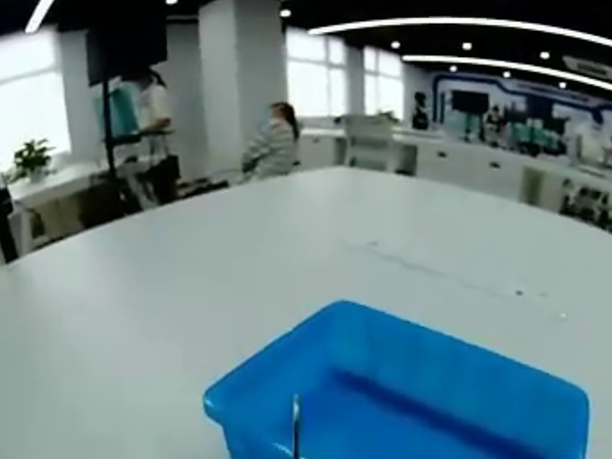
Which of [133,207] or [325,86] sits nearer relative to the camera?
[133,207]

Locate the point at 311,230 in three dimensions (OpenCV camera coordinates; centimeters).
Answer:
(0.8, 0.1, 55.1)

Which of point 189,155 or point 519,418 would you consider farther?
point 189,155

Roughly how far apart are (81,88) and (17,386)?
4592mm

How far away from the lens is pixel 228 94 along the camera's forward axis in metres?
4.00

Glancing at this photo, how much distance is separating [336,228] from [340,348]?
1.107 feet

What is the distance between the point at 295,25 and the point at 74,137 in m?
3.45

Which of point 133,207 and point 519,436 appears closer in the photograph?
point 519,436

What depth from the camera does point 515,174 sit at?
220.7cm

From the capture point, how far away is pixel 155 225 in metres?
0.62

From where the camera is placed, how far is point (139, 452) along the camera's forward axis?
0.17 m

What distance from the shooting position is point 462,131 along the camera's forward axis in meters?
5.05

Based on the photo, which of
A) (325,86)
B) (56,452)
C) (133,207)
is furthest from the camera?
(325,86)

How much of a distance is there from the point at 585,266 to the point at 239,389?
549 mm

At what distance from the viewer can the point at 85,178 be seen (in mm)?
1785

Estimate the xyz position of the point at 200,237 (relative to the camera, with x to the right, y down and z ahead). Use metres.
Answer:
(-0.153, 0.008, 0.542)

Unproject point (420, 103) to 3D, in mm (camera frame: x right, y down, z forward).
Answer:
(1797, -2118, 5700)

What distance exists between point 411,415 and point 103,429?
0.20 meters

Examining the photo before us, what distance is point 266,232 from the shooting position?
54.9 cm

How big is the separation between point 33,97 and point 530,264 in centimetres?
459.9

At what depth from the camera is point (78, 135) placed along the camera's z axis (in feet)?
12.41

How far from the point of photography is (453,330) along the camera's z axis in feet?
0.98

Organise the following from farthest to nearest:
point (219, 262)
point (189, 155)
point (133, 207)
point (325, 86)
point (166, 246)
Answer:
point (325, 86) → point (189, 155) → point (133, 207) → point (166, 246) → point (219, 262)
